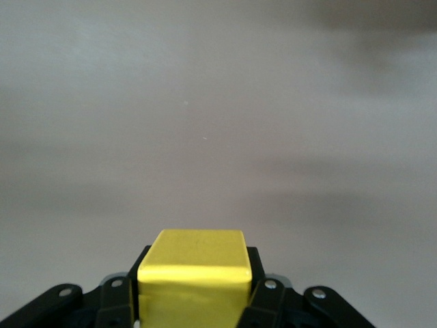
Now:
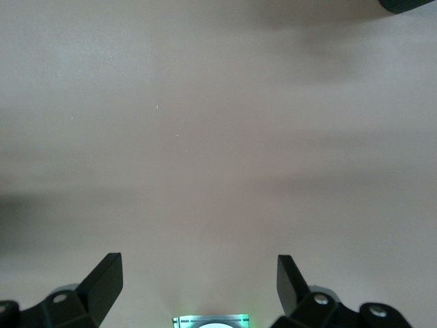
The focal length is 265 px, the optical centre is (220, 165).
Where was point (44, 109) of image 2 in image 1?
[53, 91]
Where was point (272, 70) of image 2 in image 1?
[322, 76]
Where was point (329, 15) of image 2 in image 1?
[393, 21]
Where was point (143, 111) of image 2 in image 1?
[170, 106]
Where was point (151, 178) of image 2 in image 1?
[168, 184]
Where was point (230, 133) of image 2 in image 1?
[266, 142]
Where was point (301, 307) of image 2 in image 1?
on the gripper
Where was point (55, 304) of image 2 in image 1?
on the gripper
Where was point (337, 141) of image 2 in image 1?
[383, 163]
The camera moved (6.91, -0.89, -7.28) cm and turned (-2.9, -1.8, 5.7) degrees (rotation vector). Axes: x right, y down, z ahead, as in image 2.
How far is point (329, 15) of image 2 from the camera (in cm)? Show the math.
Same point in image 1: (393, 21)
Lens distortion: small
Corrected for the turn = (393, 21) rotated by (2.9, 1.8, -5.7) degrees = (394, -18)
Shift in x = 394 - 329 = 65 px
Pixels from centre = 394 - 220 = 174 px
Depth = (focal length * move right - pixels from centre * move ahead) / shift = (265 * 6.91 - 174 * (-7.28)) / 65 = (1831.15 - (-1266.72)) / 65 = 3097.87 / 65 = 47.7 cm
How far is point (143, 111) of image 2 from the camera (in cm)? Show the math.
Same point in image 1: (170, 106)
Lens distortion: small
Corrected for the turn = (170, 106) rotated by (2.9, 1.8, -5.7) degrees = (172, 97)
Shift in x = 172 - 143 = 29 px
Pixels from centre = 172 - 220 = -48 px
Depth = (focal length * move right - pixels from centre * move ahead) / shift = (265 * 6.91 - (-48) * (-7.28)) / 29 = (1831.15 - 349.44) / 29 = 1481.71 / 29 = 51.1 cm
